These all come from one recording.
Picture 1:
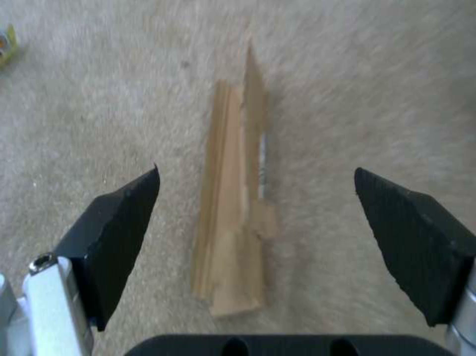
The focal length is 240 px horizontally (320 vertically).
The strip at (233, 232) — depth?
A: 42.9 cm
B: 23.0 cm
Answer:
B: 23.0 cm
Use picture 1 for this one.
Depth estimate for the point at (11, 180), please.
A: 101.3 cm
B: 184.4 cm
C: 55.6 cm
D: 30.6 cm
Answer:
D: 30.6 cm
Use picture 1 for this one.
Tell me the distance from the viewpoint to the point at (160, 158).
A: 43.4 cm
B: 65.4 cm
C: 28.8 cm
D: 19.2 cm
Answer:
C: 28.8 cm
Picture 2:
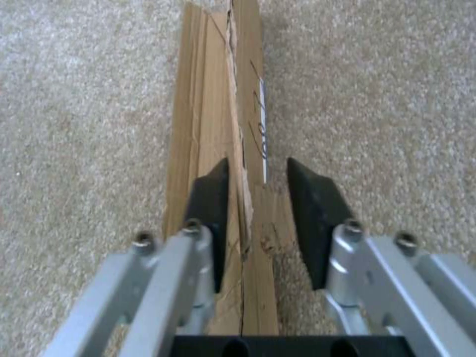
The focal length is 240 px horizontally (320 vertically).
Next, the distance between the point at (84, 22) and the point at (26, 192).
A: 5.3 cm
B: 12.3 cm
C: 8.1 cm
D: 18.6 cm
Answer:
B: 12.3 cm
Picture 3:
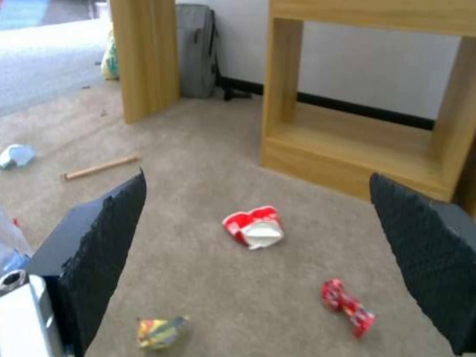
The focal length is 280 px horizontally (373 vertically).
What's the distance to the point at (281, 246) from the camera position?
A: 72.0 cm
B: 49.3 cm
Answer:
A: 72.0 cm
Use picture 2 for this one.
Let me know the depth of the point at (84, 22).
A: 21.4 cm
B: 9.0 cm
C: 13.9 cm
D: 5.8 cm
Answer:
A: 21.4 cm
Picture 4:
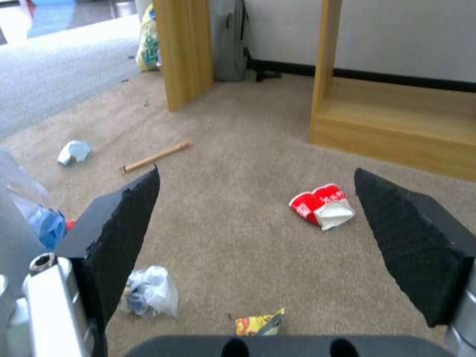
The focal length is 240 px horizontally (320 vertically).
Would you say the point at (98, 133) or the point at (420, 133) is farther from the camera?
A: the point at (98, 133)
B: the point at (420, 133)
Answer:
A: the point at (98, 133)
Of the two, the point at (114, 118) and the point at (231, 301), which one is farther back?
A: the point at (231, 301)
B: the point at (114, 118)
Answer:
B: the point at (114, 118)
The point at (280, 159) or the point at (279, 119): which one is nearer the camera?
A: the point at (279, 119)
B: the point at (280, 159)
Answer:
B: the point at (280, 159)
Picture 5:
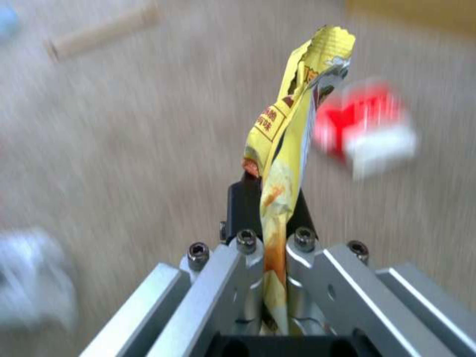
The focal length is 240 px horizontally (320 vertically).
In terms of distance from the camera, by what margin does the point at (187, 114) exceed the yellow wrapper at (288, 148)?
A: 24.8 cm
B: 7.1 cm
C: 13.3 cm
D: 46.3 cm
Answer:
C: 13.3 cm
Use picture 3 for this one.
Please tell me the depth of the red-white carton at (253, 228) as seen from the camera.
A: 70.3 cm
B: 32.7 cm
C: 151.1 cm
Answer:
A: 70.3 cm
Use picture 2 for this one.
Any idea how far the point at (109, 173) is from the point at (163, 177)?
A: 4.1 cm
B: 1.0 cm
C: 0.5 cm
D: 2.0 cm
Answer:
A: 4.1 cm
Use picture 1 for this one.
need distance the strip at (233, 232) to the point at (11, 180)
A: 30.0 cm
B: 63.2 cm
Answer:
A: 30.0 cm
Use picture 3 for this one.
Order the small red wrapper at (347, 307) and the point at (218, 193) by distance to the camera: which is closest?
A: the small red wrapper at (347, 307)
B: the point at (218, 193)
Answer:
A: the small red wrapper at (347, 307)
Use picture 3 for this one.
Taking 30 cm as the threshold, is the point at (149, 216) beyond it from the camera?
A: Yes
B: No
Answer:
A: Yes
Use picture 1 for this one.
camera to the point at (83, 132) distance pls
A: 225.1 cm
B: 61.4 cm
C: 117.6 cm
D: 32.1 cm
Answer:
D: 32.1 cm
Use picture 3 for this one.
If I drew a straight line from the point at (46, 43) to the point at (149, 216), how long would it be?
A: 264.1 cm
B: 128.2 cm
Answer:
A: 264.1 cm
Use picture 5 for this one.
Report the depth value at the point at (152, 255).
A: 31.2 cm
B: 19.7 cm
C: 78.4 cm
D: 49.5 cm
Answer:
B: 19.7 cm
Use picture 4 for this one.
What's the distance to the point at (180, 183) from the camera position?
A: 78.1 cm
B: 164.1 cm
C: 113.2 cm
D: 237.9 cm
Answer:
A: 78.1 cm
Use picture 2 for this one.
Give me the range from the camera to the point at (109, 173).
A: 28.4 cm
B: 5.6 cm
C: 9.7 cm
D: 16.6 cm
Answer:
D: 16.6 cm
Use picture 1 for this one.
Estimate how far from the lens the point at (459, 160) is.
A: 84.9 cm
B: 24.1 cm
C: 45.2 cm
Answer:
B: 24.1 cm
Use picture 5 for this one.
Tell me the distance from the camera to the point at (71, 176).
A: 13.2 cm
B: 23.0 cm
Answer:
B: 23.0 cm
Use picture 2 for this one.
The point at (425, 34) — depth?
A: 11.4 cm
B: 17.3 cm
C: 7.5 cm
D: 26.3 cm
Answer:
B: 17.3 cm
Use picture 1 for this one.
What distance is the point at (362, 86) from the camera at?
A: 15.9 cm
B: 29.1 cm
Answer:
B: 29.1 cm
